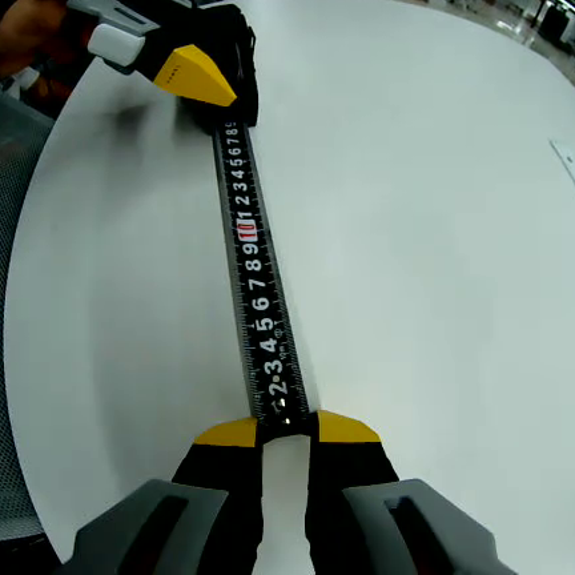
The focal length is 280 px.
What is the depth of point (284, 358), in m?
0.111
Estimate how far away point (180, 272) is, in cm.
14.7
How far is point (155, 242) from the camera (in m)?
0.152
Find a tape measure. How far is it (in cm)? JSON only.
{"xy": [272, 362], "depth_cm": 11.0}
